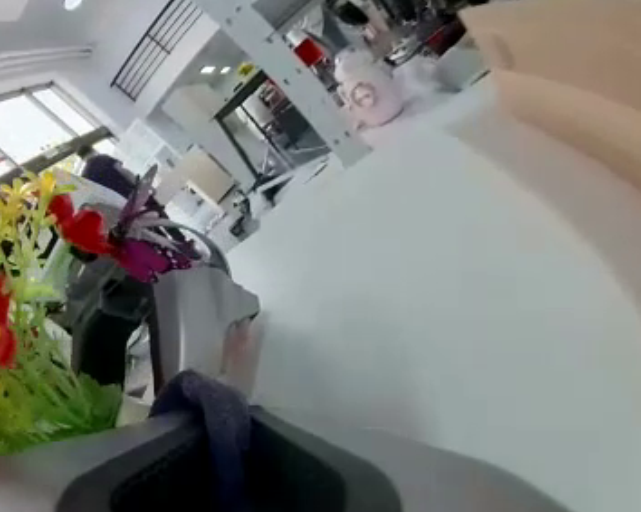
Query: Depth of the point at (x=114, y=56) from the viewer? In centimetres, please. No need to be exact.
Result: 430 centimeters.
Query: Estimate the distance between the camera and the point at (x=187, y=31). In centimetres, please. No need to be exact.
Result: 443 centimeters.
Query: What distance is the point at (x=372, y=259) from the camera at? In centimetres, please. No need to be exact.
Result: 19 centimeters.
Query: Can you estimate how far the point at (x=372, y=259) is from the point at (x=408, y=382)? In centimetres, please. No need to be exact.
Result: 9 centimeters.
